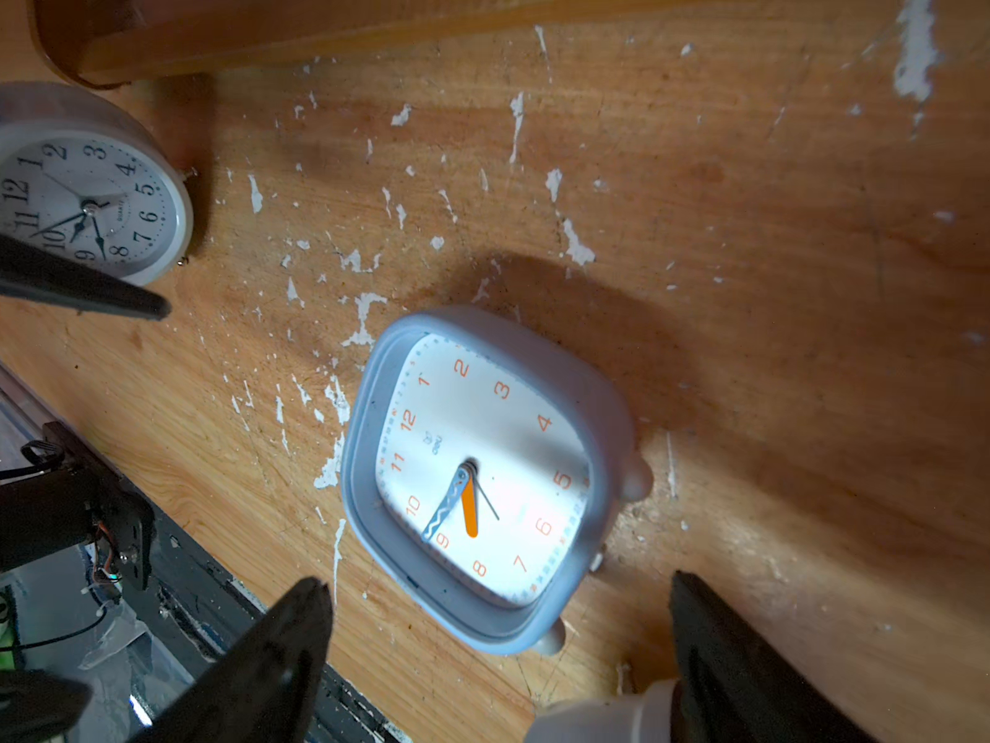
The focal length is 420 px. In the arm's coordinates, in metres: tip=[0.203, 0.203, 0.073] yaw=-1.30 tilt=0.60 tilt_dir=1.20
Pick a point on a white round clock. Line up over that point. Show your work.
White round clock: at (491, 462)
Going straight down, the gripper lands at: (555, 530)
Error right in the picture ≈ -0.023 m
Error up in the picture ≈ 0.016 m
Picture right, in the arm's axes = (cos(yaw), sin(yaw)) = (cos(-1.30), sin(-1.30)) = (0.267, -0.964)
Picture up, in the arm's axes = (-sin(yaw), cos(yaw)) = (0.964, 0.267)
Move = error right × picture right + error up × picture up = -0.023 × (0.267, -0.964) + 0.016 × (0.964, 0.267) = (0.009, 0.026) m
New position = tip + move = (0.203, 0.203) + (0.009, 0.026) = (0.212, 0.229) m
Distance to move = √(0.009² + 0.026²) = 0.028 m
Already lined up (within 0.02 m)? 0.028 ≥ 0.02, so no
